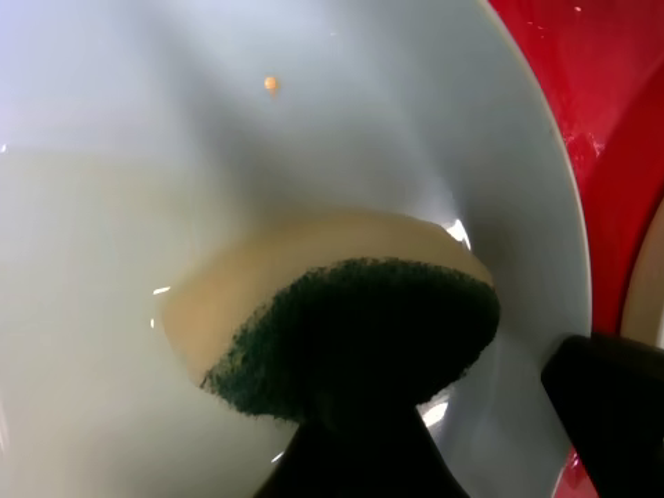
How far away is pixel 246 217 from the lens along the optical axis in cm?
8.5

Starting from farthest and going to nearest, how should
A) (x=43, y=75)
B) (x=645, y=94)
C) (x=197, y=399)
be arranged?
(x=645, y=94), (x=197, y=399), (x=43, y=75)

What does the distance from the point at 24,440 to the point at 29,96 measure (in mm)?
56

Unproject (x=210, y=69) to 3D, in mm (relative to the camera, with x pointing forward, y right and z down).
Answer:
(77, -20, -30)

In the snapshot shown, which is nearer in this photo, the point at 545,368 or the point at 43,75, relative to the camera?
the point at 43,75

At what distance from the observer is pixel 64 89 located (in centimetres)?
7.1

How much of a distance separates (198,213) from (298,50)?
0.111ft

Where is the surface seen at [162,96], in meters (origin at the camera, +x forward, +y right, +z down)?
(0.076, -0.028, -0.025)

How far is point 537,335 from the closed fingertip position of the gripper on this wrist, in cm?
4.5

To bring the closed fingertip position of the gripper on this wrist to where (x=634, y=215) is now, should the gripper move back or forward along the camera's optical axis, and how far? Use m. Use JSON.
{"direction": "forward", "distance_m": 0.029}

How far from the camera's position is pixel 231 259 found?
3.34 inches

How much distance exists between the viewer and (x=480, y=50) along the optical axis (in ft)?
0.281

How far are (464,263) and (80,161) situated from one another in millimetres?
75

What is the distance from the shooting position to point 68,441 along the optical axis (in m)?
0.082

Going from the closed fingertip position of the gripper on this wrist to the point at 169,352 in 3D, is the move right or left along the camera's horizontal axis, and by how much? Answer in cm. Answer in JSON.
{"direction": "left", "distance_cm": 3.7}

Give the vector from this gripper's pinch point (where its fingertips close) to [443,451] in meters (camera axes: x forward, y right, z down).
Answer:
(0.017, 0.022, 0.018)

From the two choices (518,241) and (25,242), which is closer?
(25,242)

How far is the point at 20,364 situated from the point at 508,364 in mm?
99

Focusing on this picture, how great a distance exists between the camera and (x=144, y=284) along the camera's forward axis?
8.3cm

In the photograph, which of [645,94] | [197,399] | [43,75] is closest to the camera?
[43,75]

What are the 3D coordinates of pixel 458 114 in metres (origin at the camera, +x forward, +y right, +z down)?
(0.090, 0.026, -0.028)

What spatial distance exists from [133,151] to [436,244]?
0.060 meters

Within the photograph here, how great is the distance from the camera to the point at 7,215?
0.072m

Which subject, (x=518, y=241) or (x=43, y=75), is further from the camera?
(x=518, y=241)

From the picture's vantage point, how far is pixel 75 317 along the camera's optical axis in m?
0.079

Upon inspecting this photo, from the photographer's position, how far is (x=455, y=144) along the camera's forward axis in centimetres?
9.2

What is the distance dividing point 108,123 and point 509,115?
76mm
